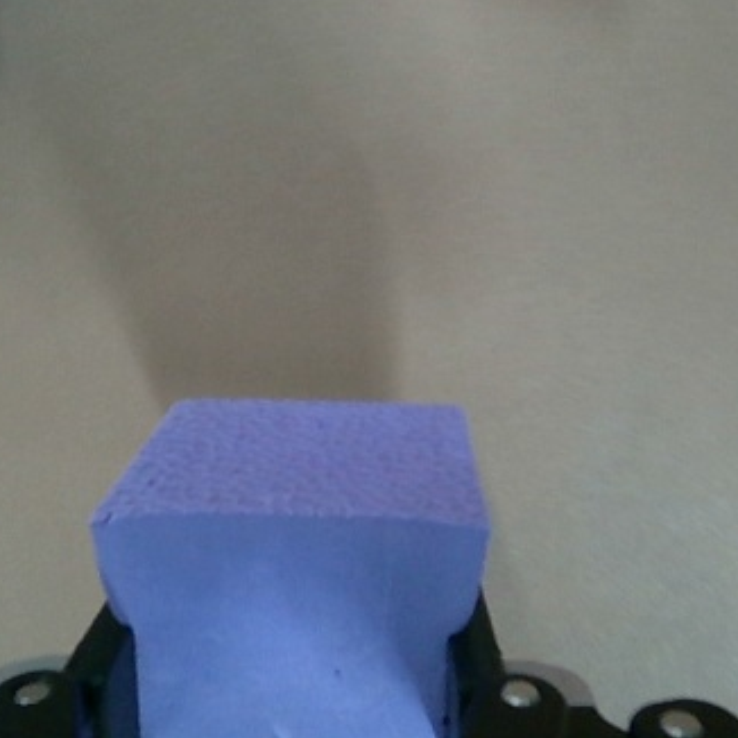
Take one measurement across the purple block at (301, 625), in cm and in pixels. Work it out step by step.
Real size ≈ 5.1 cm
Edges: (130, 625), (460, 625)
Size in pixels = 460 - 130 = 330 px
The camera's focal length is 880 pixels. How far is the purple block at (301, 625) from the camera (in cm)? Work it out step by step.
Depth = focal length × real size / size in pixels = 880 × 5.1 / 330 = 13.6 cm
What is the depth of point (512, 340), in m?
0.24
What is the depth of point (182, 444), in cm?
15.5
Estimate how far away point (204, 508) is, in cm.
13.2
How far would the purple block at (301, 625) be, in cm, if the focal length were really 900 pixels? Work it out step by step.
Depth = focal length × real size / size in pixels = 900 × 5.1 / 330 = 13.9 cm
